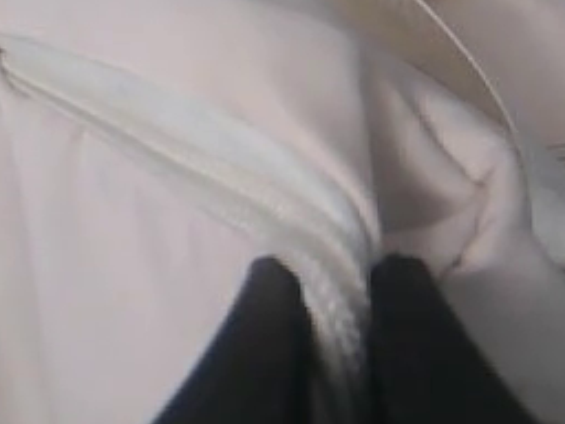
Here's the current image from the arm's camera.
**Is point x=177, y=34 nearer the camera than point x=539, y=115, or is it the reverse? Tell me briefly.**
Point x=177, y=34 is closest.

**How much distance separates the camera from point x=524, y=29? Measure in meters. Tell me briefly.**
Around 0.374 m.

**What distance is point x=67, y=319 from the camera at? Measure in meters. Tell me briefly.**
The camera is 0.213 m from point x=67, y=319.

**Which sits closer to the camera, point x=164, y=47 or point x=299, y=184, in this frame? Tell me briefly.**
Pretty sure it's point x=299, y=184.

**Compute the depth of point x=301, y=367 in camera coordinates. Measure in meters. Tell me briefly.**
Maybe 0.095 m.

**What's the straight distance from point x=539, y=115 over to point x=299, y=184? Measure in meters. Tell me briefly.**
Best guess: 0.245 m.

